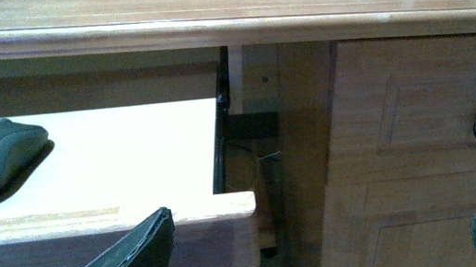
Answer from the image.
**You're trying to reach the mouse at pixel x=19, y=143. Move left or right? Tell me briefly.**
The mouse at pixel x=19, y=143? left.

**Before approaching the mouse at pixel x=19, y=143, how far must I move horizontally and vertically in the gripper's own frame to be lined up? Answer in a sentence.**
You'd move 207 mm to the left and 66 mm down.

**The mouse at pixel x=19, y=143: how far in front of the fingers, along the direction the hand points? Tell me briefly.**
154 mm along the approach axis.

